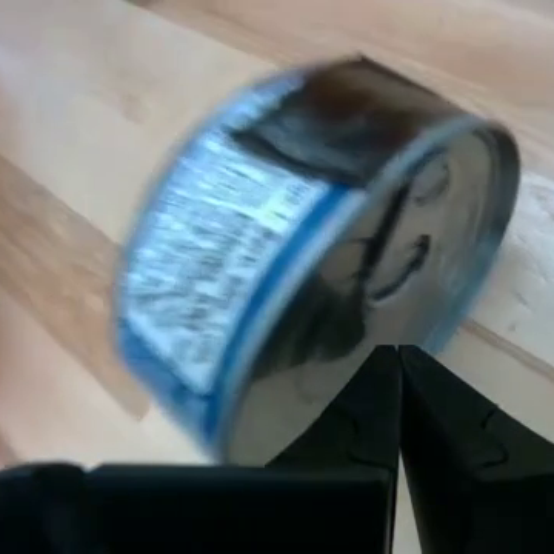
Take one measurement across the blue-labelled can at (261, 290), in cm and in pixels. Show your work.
Real size ~ 6.5 cm
Opposite edges: (152, 390), (460, 109)
Size in the image = sqrt((460 - 152)**2 + (390 - 109)**2) = 417 px
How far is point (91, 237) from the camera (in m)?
0.199
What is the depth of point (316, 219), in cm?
6.4
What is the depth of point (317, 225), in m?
0.064
